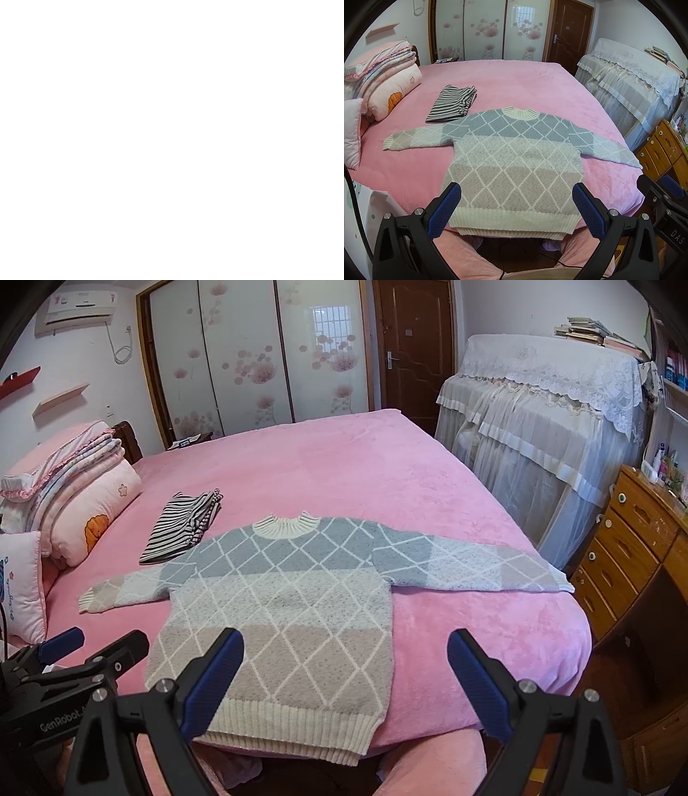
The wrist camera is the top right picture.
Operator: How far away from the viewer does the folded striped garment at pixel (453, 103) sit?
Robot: 0.583 m
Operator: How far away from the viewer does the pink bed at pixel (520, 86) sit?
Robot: 0.824 m
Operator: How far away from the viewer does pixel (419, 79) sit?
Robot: 0.833 m
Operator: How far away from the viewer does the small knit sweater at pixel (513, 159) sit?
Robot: 0.418 m
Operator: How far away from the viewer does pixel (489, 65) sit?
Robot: 1.224 m
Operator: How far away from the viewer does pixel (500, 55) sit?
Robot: 1.898 m
